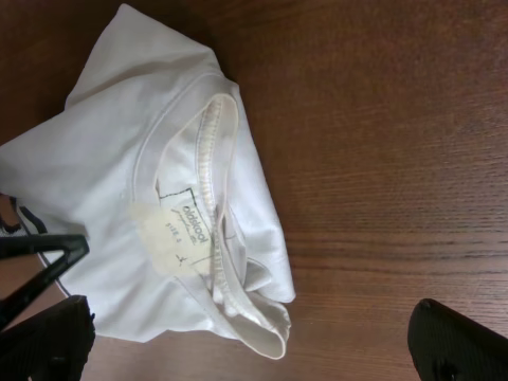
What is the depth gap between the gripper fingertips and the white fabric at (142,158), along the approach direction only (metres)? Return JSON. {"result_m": 0.132}
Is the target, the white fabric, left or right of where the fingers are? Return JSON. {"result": "left"}
